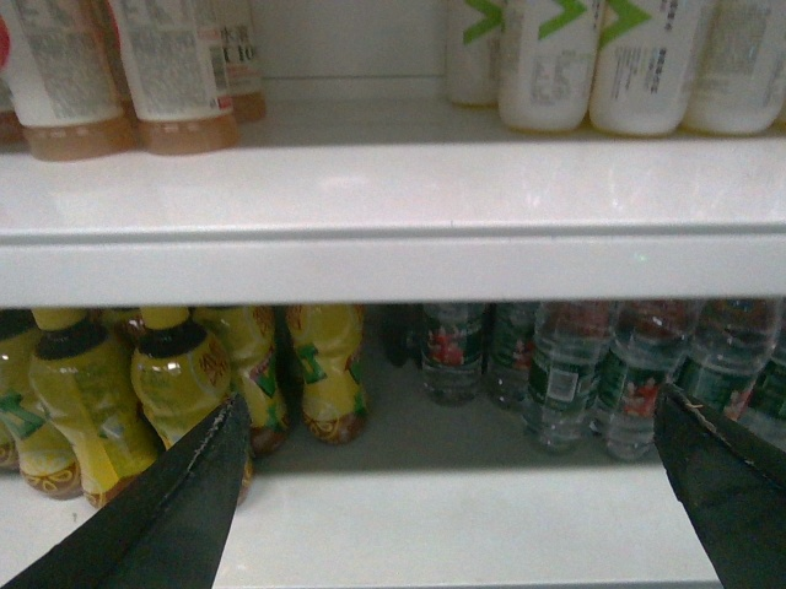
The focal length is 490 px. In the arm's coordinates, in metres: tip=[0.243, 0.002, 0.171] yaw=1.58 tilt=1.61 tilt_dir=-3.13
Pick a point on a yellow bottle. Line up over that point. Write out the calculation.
Yellow bottle: pixel (80, 383)
Spot straight below the gripper: below the image
Gap right in the image ≈ -0.235 m
Gap up in the image ≈ 0.200 m
Image right, in the arm's axes = (cos(yaw), sin(yaw)) = (cos(1.58), sin(1.58)) = (-0.009, 1.000)
Image up, in the arm's axes = (-sin(yaw), cos(yaw)) = (-1.000, -0.009)
Move = gap right × image right + gap up × image up = -0.235 × (-0.009, 1.000) + 0.200 × (-1.000, -0.009) = (-0.198, -0.237) m
Goal = tip + move = (0.243, 0.002) + (-0.198, -0.237) = (0.045, -0.235) m
Distance to move = √((-0.198)² + (-0.237)²) = 0.309 m
Lined up to begin with (within 0.02 m)? 0.309 ≥ 0.02, so no
